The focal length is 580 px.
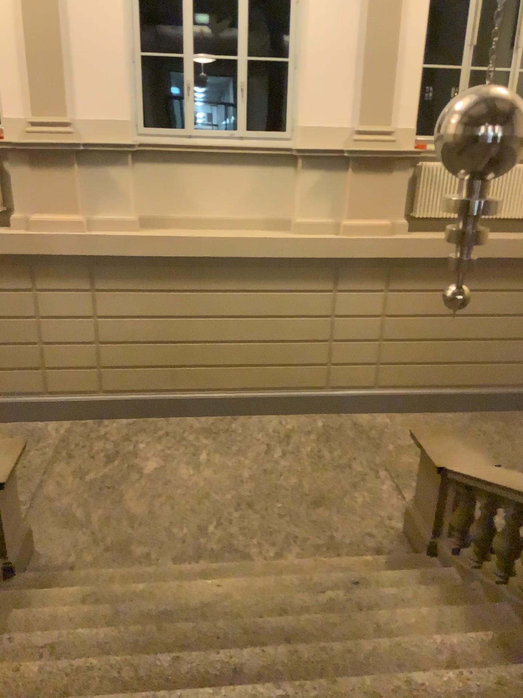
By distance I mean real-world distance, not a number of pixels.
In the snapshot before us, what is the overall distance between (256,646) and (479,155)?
10.3ft

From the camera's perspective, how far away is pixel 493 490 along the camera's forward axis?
3709 mm

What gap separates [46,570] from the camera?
413 cm

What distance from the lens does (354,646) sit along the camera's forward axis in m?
2.90

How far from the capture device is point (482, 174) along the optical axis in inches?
149

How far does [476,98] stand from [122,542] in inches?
163

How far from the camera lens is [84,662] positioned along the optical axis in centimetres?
283

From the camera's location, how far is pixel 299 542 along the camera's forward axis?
4.69 meters

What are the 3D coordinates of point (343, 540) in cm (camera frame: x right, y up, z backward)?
(68, -164, -476)

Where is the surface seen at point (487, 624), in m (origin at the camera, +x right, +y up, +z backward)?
(1.26, -1.57, -3.19)

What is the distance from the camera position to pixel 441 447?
436cm

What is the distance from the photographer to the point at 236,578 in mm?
3939

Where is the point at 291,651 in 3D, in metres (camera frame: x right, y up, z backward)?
(0.16, -1.55, -2.88)

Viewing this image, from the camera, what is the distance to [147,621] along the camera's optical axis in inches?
129
